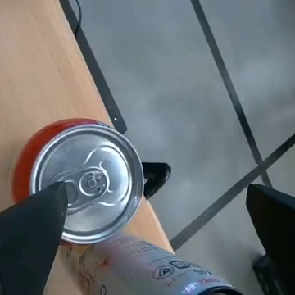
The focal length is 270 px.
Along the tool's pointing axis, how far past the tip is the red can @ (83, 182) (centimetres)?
Estimated 1.0 centimetres.
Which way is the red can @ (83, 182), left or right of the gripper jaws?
I'd say left.
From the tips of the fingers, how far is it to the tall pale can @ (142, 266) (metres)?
Around 0.053 metres to the tall pale can @ (142, 266).
